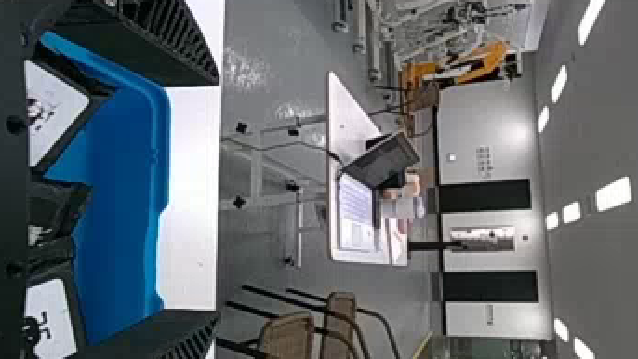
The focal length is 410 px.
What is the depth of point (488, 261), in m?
9.47
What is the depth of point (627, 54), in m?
4.18
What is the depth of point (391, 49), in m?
5.41
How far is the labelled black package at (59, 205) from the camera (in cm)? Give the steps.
Physical span: about 4.3 cm
Endpoints: (58, 236), (60, 182)
Span in the image = sqrt((60 - 58)^2 + (236 - 182)^2) = 54 px
Distance = focal length * physical span / span in the image = 410 * 4.3 / 54 = 32.6 cm
